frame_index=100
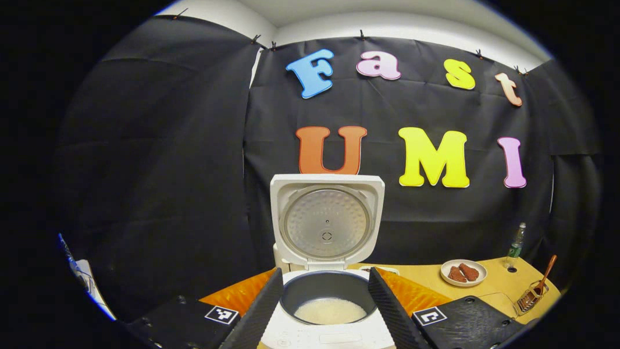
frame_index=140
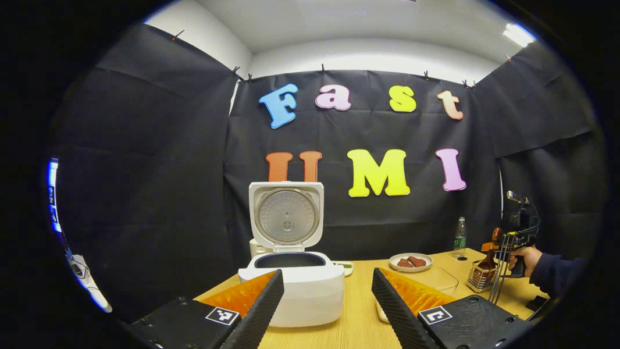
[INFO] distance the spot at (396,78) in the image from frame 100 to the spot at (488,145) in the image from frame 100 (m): 0.560
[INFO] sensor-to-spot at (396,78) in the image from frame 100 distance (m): 0.696
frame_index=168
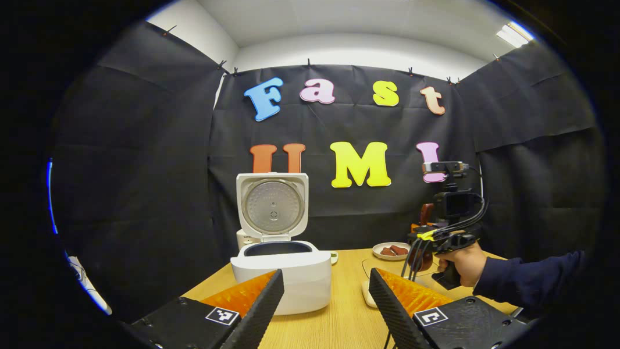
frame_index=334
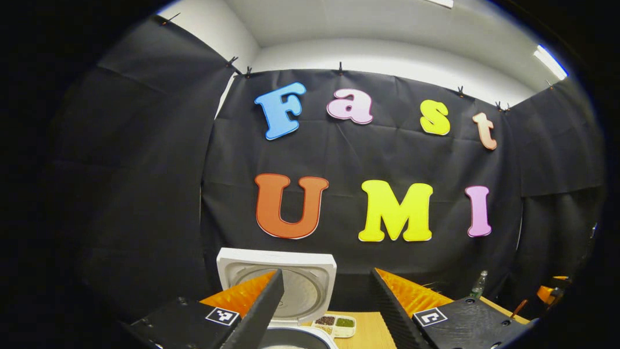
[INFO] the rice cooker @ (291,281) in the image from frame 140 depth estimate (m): 0.270
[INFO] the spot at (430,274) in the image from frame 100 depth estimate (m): 0.471
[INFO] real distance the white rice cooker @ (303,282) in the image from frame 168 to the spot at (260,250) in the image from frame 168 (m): 0.246
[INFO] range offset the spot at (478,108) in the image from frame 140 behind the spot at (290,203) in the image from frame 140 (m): 0.263
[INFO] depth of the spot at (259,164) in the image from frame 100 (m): 0.856
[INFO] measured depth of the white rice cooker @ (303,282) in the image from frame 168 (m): 0.306
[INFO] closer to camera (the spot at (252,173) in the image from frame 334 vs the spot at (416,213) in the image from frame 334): spot at (416,213) in the image from frame 334
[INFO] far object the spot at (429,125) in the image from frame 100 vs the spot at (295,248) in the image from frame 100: spot at (429,125) in the image from frame 100
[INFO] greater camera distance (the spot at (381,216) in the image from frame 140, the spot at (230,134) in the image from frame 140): spot at (230,134) in the image from frame 140
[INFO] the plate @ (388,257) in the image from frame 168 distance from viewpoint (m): 0.618
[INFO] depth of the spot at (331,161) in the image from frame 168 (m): 1.000
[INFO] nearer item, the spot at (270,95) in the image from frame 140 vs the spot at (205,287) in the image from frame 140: spot at (205,287) in the image from frame 140
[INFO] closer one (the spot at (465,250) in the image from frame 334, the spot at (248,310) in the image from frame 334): spot at (248,310) in the image from frame 334
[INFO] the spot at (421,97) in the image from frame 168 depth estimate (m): 0.989
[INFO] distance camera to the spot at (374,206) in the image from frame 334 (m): 0.700
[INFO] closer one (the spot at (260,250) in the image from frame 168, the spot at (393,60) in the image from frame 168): spot at (260,250) in the image from frame 168
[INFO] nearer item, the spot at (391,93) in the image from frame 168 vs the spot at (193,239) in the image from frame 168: spot at (193,239) in the image from frame 168
